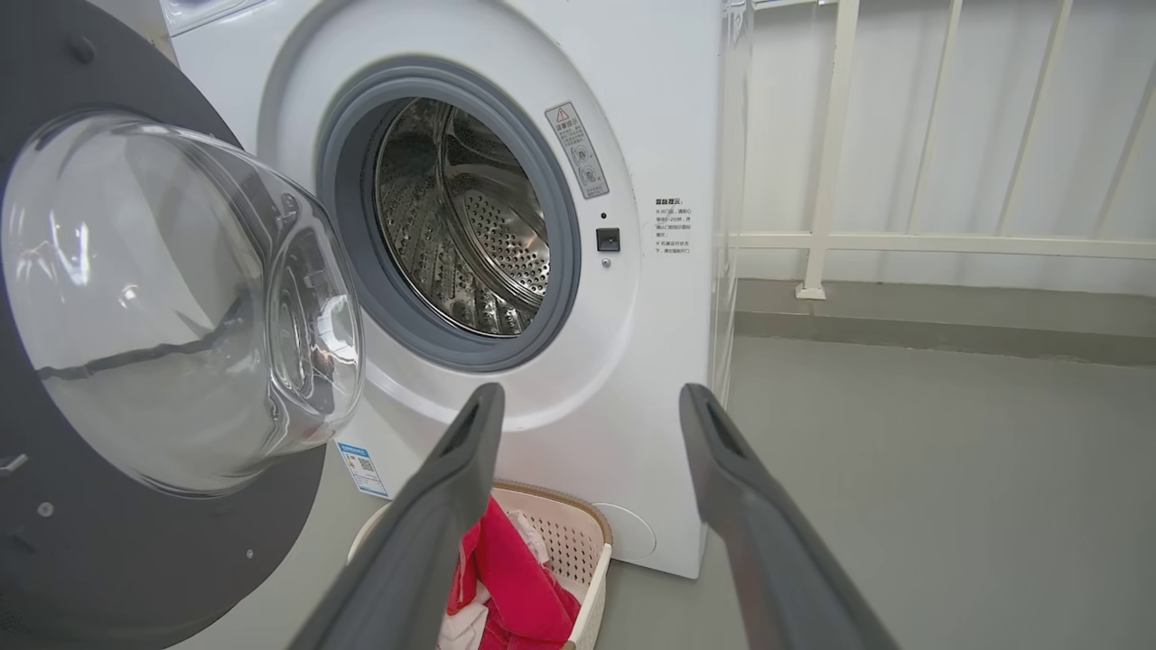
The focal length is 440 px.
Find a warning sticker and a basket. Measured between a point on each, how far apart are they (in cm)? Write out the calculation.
Warning sticker: at (564, 116), depth ≈ 37.8 cm
Basket: at (567, 520), depth ≈ 57.9 cm
Offset across the image ≈ 41.8 cm
Depth offset = 57.9 − 37.8 = 20.1 cm
Straight-line distance = √(offset across the image² + depth offset²) = √(41.8² + 20.1²) = 46.4 cm
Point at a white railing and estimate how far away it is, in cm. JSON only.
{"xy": [820, 240], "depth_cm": 115.4}
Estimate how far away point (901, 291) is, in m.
1.213
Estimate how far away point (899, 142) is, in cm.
108.9
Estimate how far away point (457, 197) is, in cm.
85.2
